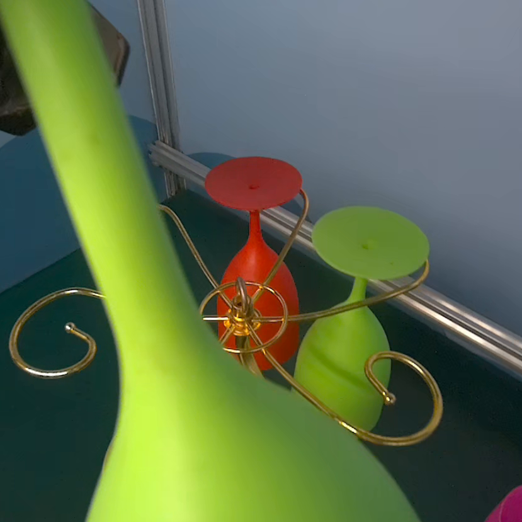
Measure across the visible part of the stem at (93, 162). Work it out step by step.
Physical size ~ 1.2 cm
Opposite edges: (56, 176), (137, 147)
Size in the image = sqrt((137 - 56)**2 + (176 - 147)**2) = 86 px
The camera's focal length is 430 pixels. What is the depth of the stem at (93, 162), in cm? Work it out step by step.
Distance = focal length * physical size / size in the image = 430 * 1.2 / 86 = 6.0 cm
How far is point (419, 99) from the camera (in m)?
0.531
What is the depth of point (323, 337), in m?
0.334
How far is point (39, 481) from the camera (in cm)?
52.1
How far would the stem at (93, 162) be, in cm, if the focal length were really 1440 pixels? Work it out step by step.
Distance = focal length * physical size / size in the image = 1440 * 1.2 / 86 = 20.1 cm
